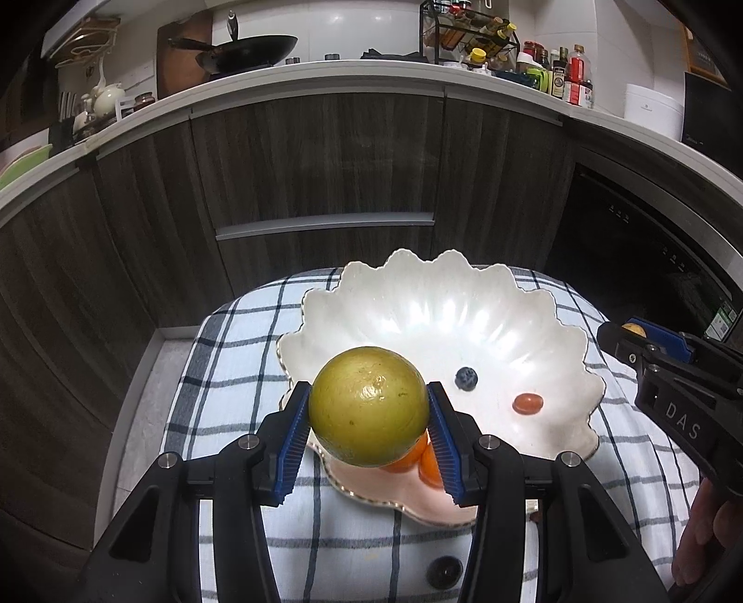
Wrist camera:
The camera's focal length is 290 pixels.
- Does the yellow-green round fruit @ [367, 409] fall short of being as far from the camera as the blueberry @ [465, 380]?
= yes
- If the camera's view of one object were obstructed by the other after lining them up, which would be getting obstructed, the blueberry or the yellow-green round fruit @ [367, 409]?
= the blueberry
